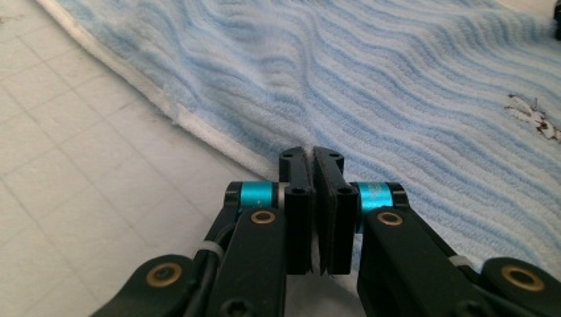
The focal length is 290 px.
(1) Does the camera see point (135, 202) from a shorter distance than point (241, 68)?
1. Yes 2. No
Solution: 1
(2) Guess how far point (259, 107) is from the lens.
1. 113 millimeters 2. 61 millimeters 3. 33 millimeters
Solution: 1
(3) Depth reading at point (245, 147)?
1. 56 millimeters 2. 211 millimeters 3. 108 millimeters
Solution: 3
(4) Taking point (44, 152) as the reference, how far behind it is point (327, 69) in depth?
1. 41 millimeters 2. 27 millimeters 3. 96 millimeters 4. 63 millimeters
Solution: 1
